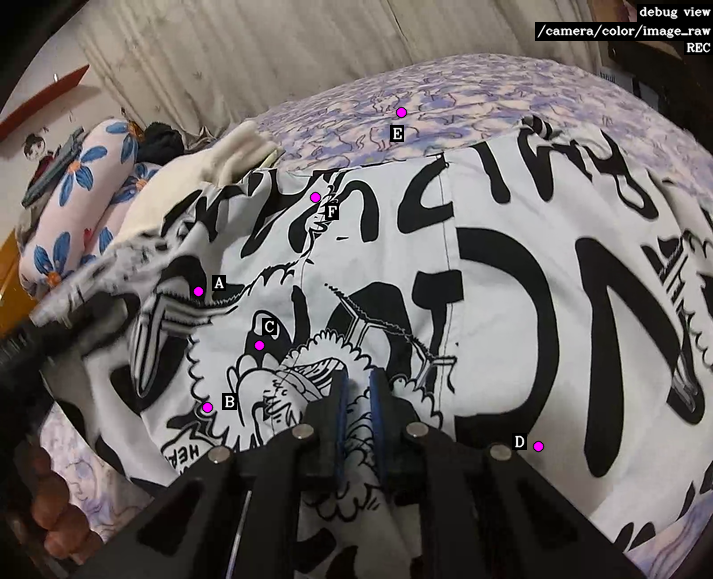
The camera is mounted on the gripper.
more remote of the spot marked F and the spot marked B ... the spot marked F
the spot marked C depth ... 14 cm
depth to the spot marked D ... 7 cm
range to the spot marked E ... 37 cm
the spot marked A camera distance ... 17 cm
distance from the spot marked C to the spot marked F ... 12 cm
